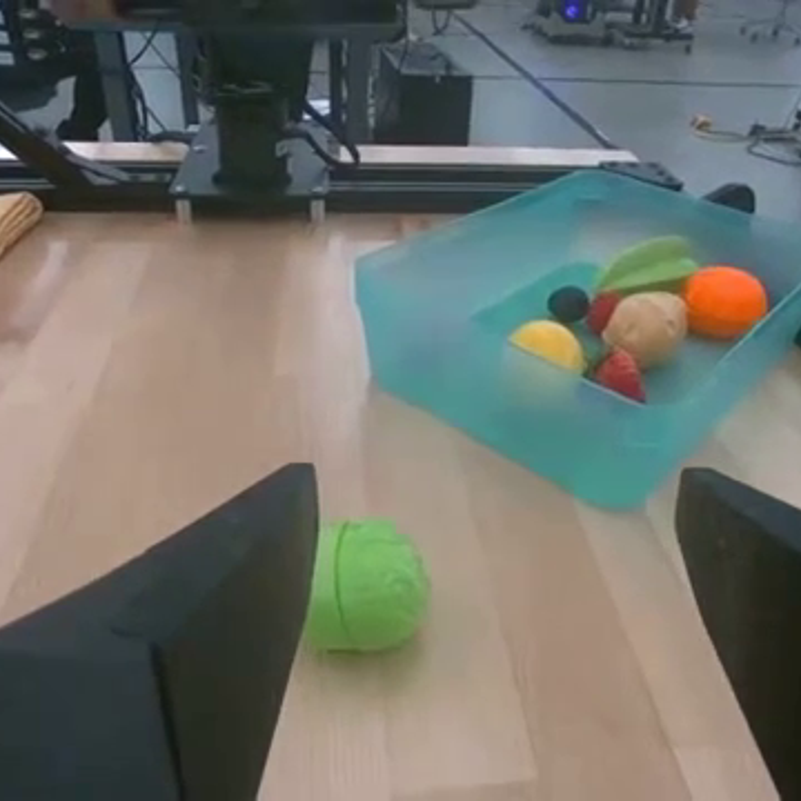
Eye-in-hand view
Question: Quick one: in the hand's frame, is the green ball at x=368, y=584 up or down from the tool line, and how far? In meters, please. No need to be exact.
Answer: Move the gripper 0.10 m down.

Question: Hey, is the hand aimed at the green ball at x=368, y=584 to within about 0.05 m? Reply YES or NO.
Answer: NO

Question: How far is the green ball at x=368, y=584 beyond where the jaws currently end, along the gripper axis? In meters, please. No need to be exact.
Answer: Close to 0.12 m.

